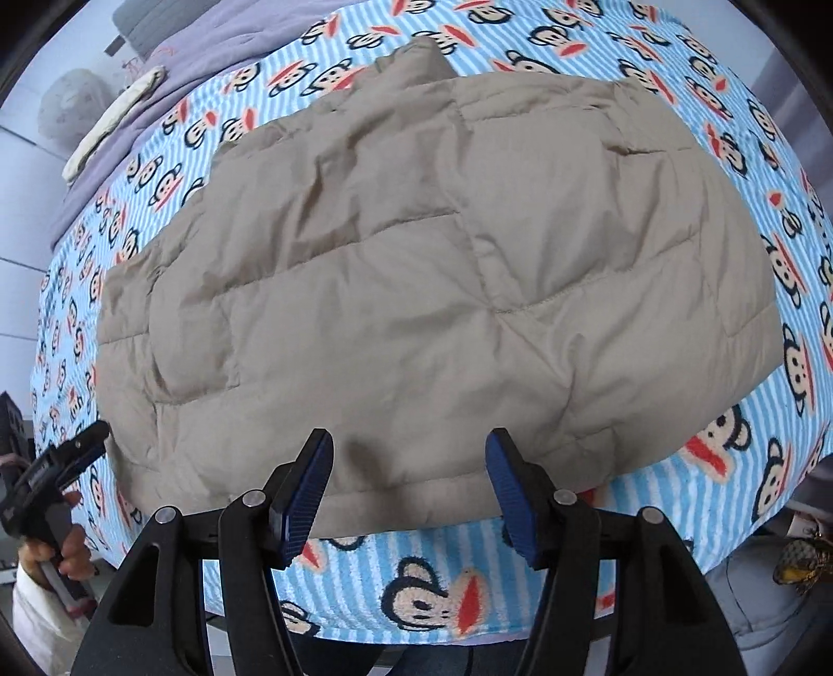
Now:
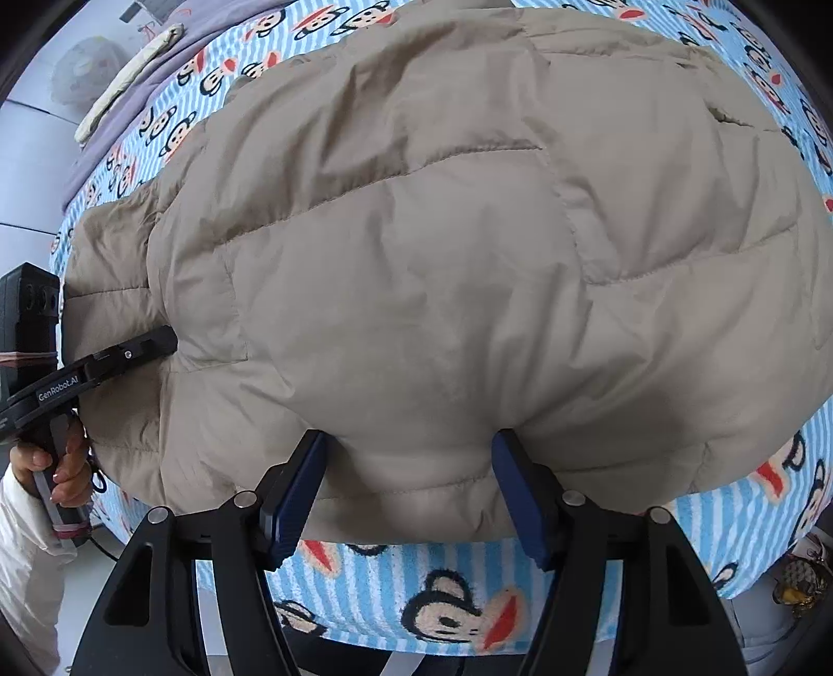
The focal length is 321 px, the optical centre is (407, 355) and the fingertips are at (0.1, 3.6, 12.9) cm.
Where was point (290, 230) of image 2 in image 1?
[274, 284]
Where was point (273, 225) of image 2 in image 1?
[261, 280]
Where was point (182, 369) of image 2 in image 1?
[184, 396]
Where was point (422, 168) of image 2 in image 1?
[369, 237]
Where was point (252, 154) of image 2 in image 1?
[245, 225]
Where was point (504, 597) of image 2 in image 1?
[465, 578]
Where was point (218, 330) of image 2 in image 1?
[217, 362]
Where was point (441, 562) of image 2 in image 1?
[409, 550]
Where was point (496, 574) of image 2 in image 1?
[455, 556]
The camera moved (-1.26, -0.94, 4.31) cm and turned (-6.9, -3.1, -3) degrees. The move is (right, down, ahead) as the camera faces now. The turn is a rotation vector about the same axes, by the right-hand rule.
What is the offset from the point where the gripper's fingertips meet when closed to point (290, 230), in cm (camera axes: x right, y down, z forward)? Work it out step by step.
Match in image 1: (274, 284)
Lens distortion: too large to triangulate
Depth by eye ≈ 11.9 cm
Right of the camera ≈ -4.8 cm
Down from the camera ≈ -5.2 cm
Offset = (right, down, depth) - fingertips = (-4.8, -5.2, 11.9) - (0.1, 3.6, 12.9) = (-4.9, -8.8, -1.0) cm
Would closing now pinch that exact spot? no
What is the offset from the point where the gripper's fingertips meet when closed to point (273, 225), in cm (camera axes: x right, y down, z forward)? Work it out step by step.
Match in image 1: (261, 280)
Lens distortion: too large to triangulate
Depth by eye ≈ 12.2 cm
Right of the camera ≈ -5.9 cm
Down from the camera ≈ -5.7 cm
Offset = (right, down, depth) - fingertips = (-5.9, -5.7, 12.2) - (0.1, 3.6, 12.9) = (-6.0, -9.3, -0.7) cm
Would closing now pinch that exact spot? no
